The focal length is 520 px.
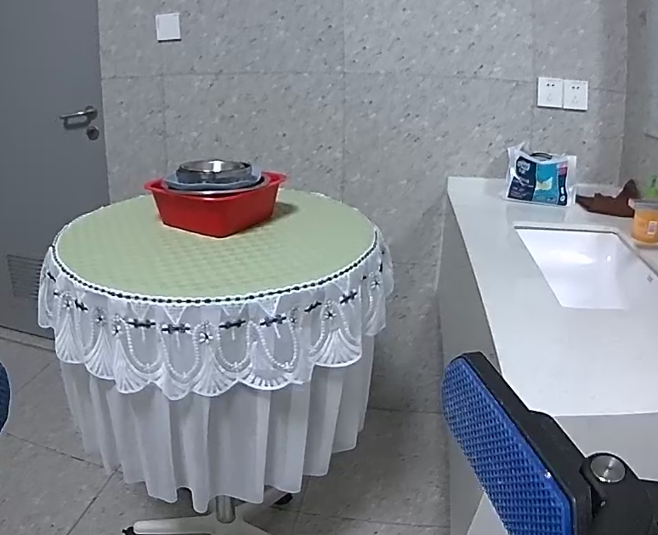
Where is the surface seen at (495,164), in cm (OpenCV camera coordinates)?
(51.2, -29.5, 152.1)

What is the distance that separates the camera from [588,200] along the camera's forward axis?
1.386 meters

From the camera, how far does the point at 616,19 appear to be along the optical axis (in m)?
1.293

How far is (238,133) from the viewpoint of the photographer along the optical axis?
1.595 metres

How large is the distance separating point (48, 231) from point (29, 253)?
163 millimetres

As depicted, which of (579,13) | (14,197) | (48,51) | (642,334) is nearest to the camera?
(642,334)

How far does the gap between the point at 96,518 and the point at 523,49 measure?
5.916 ft

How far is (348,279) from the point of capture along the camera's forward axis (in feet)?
2.499

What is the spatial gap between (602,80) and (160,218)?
4.334ft

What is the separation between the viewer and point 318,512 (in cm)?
138.6

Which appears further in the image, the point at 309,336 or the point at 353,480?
the point at 353,480

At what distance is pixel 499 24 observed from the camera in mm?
1363

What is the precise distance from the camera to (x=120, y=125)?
5.376 ft

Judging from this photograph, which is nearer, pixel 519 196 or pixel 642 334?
pixel 642 334

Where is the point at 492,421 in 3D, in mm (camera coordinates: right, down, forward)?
(34, 31, 101)

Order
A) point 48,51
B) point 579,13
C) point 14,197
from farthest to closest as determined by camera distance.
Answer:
1. point 14,197
2. point 48,51
3. point 579,13

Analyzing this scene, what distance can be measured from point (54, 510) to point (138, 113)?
129.5 cm

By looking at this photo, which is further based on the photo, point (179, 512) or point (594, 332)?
point (179, 512)

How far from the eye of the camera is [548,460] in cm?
8.4

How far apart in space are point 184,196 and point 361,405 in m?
0.481

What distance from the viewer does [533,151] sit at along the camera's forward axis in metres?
1.488

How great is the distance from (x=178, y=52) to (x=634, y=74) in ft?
4.714

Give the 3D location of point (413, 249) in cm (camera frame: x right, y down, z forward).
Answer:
(27.0, -5.3, 165.9)
